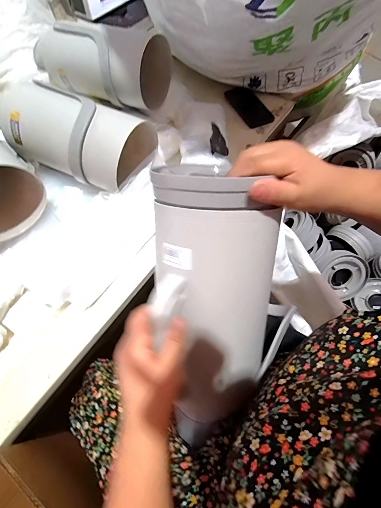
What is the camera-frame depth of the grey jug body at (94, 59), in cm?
67.6
